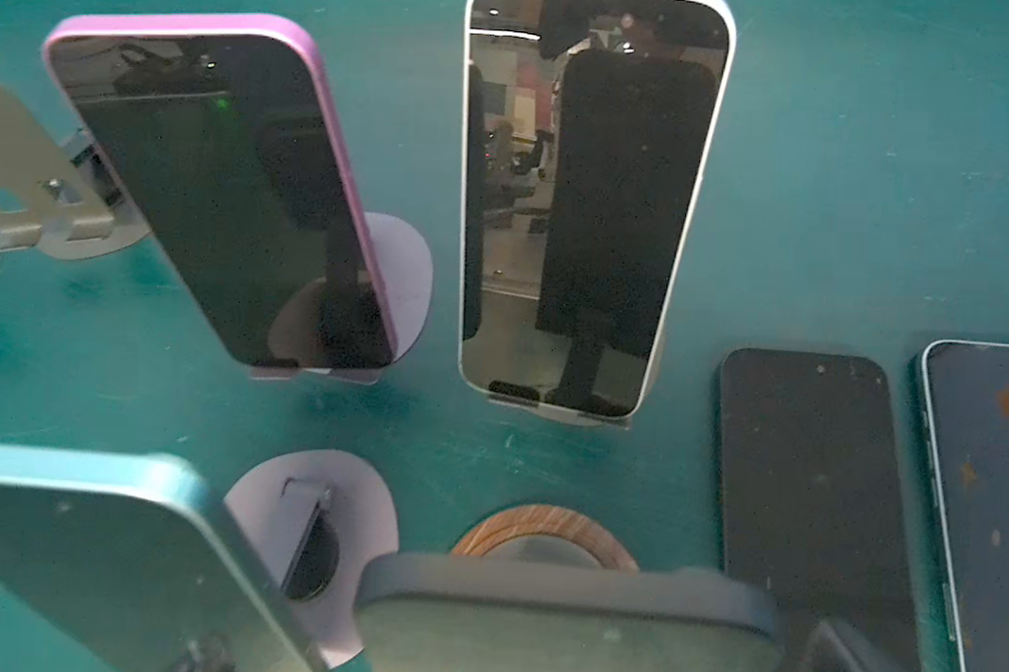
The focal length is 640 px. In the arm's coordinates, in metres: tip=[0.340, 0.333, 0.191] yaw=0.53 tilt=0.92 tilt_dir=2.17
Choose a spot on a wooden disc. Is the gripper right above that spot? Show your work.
Wooden disc: at (545, 520)
Where the gripper would land: (511, 656)
Gap right in the picture ≈ 0.002 m
Gap up in the picture ≈ 0.041 m
Picture right, in the arm's axes = (cos(yaw), sin(yaw)) = (cos(0.53), sin(0.53)) = (0.863, 0.506)
Picture up, in the arm's axes = (-sin(yaw), cos(yaw)) = (-0.506, 0.863)
Move = gap right * picture right + gap up * picture up = 0.002 * (0.863, 0.506) + 0.041 * (-0.506, 0.863) = (-0.019, 0.036) m
Goal = tip + move = (0.340, 0.333) + (-0.019, 0.036) = (0.321, 0.369) m
Length of the move = sqrt((-0.019)^2 + 0.036^2) = 0.041 m
Lined up (within 0.02 m)? 0.041 >= 0.02, so no
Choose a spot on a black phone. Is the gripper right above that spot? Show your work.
Black phone: at (810, 480)
Where the gripper would land: (511, 656)
Gap right in the picture ≈ 0.112 m
Gap up in the picture ≈ 0.054 m
Picture right, in the arm's axes = (cos(yaw), sin(yaw)) = (cos(0.53), sin(0.53)) = (0.863, 0.506)
Picture up, in the arm's axes = (-sin(yaw), cos(yaw)) = (-0.506, 0.863)
Move = gap right * picture right + gap up * picture up = 0.112 * (0.863, 0.506) + 0.054 * (-0.506, 0.863) = (0.069, 0.103) m
Goal = tip + move = (0.340, 0.333) + (0.069, 0.103) = (0.409, 0.436) m
Length of the move = sqrt(0.069^2 + 0.103^2) = 0.124 m
Lined up (within 0.02 m)? 0.124 >= 0.02, so no
